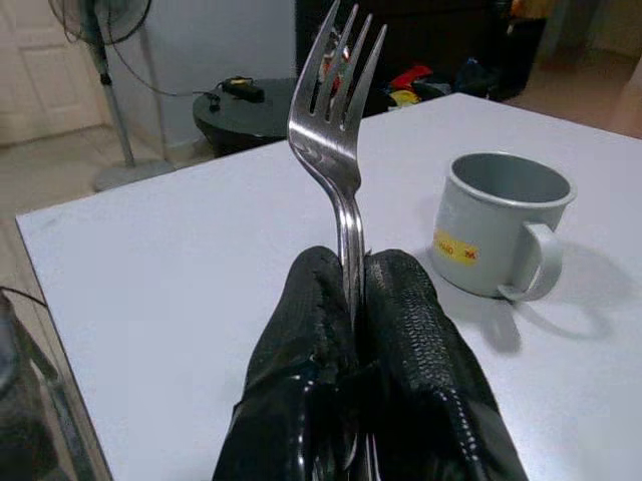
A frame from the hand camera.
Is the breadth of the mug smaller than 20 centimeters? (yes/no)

yes

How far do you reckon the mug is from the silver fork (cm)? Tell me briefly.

Straight-line distance, the mug to the silver fork: 18.1 centimeters.

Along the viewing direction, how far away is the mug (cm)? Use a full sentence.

The picture puts the mug at a depth of 26.7 centimeters.

